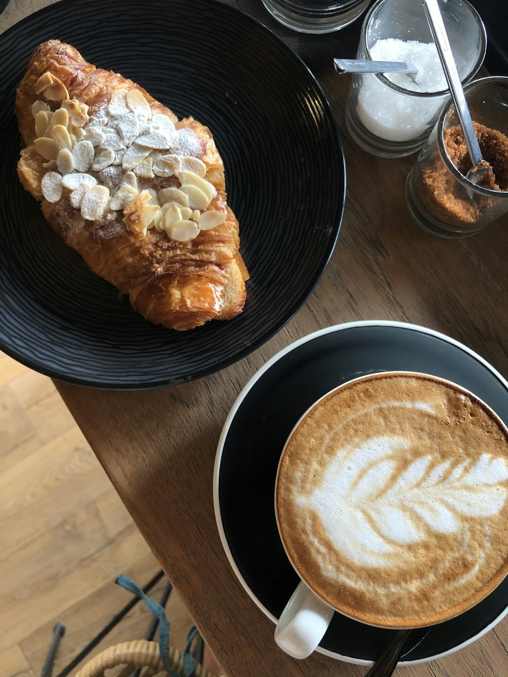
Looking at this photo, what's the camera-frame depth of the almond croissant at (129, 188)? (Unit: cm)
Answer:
around 38.6 cm
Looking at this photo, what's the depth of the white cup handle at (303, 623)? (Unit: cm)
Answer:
around 33.4 cm
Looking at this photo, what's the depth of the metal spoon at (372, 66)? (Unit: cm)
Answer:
around 37.5 cm
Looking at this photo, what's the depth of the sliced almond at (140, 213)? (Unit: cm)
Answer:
around 38.4 cm
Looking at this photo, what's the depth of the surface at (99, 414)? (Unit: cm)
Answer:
around 40.0 cm
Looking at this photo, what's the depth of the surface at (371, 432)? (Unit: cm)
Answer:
around 34.4 cm
